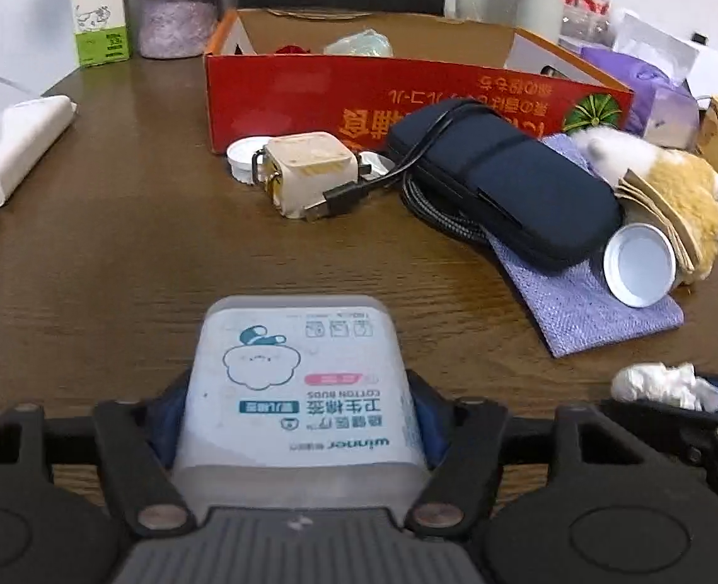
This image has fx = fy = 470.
depth reading for the white lid at pixel <641, 267> - 21 centimetres
the navy pouch at pixel <502, 182> distance to camera - 23 centimetres
the white cotton bud box at pixel <301, 378> z-depth - 12 centimetres
the red cardboard box at pixel <370, 106> depth beyond the tissue at pixel <666, 387> - 15 centimetres
closer to camera (the purple cloth at pixel <590, 308> vs the spot at pixel <685, 409>) - the spot at pixel <685, 409>
depth reading for the brown table at pixel <86, 283> - 20 centimetres
the spot at pixel <70, 141> compared to the power bank at pixel <4, 151>, nearer - the power bank at pixel <4, 151>
